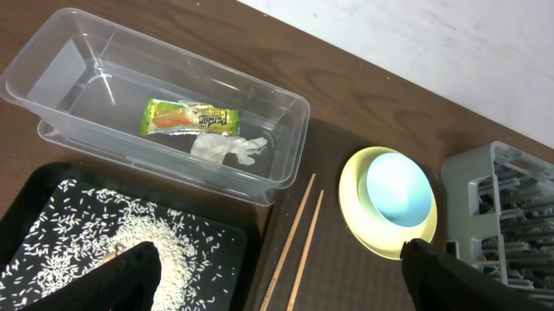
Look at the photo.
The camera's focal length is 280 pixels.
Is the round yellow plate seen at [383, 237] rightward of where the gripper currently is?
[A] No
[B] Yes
[B]
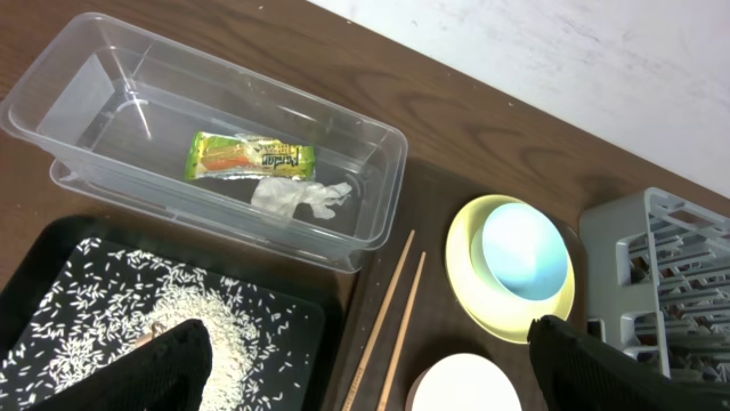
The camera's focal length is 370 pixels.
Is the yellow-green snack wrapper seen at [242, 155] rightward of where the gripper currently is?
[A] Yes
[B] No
[B]
